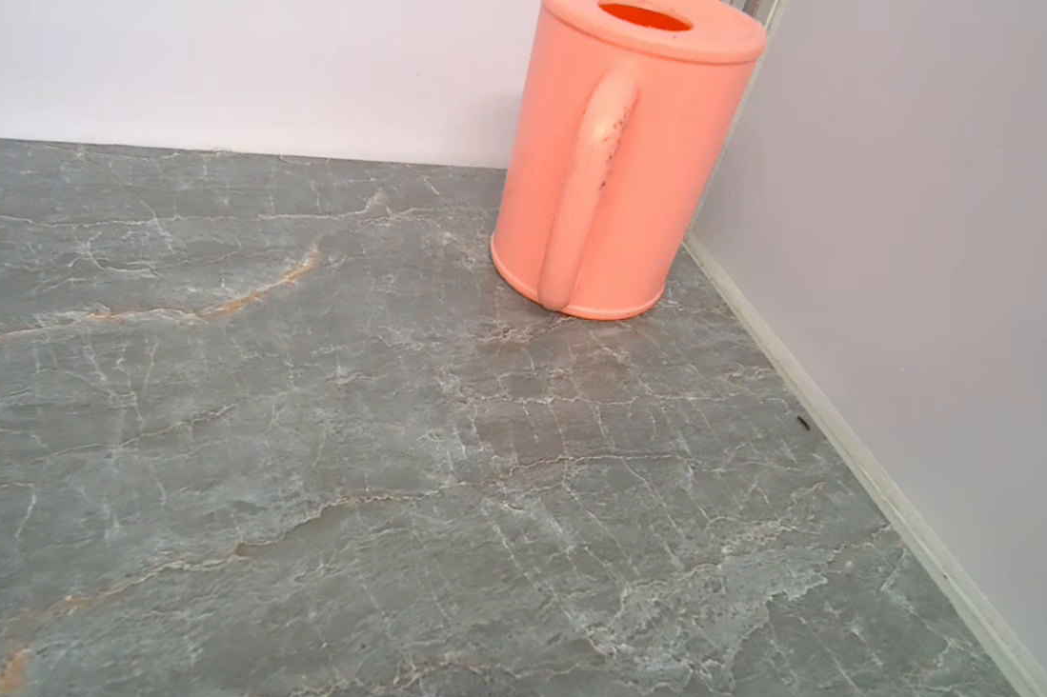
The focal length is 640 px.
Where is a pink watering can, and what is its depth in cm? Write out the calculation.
Pixel: (614, 144)
Edges: (522, 105), (722, 145)
Size in the image = √((722 − 522)² + (145 − 105)²) = 204 px
True size ≈ 8.7 cm
Depth = focal length × true size ÷ size in the image = 640 × 8.7 ÷ 204 = 27.3 cm
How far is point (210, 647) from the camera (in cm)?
18.0
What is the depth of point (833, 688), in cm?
19.5
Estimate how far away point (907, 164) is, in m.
0.284
